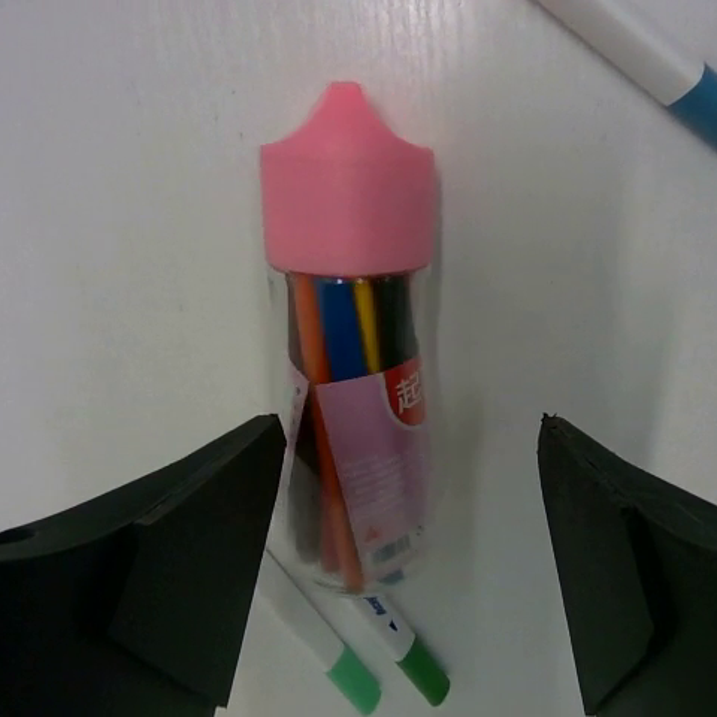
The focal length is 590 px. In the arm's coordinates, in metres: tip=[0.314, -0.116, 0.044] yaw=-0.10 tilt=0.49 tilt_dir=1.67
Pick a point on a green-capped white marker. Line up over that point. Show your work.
Green-capped white marker: at (405, 649)
Going straight down, the gripper lands at: (408, 425)
Error right in the image: about -0.009 m
Error up in the image: about -0.118 m
Image right, in the arm's axes = (cos(yaw), sin(yaw)) = (cos(-0.10), sin(-0.10)) = (0.995, -0.100)
Image up, in the arm's axes = (-sin(yaw), cos(yaw)) = (0.100, 0.995)
Move = error right * image right + error up * image up = -0.009 * (0.995, -0.100) + (-0.118) * (0.100, 0.995) = (-0.021, -0.117) m
Goal = tip + move = (0.314, -0.116) + (-0.021, -0.117) = (0.293, -0.233) m
Length of the move = sqrt((-0.021)^2 + (-0.117)^2) = 0.119 m
Already lined up (within 0.02 m)? 0.119 >= 0.02, so no
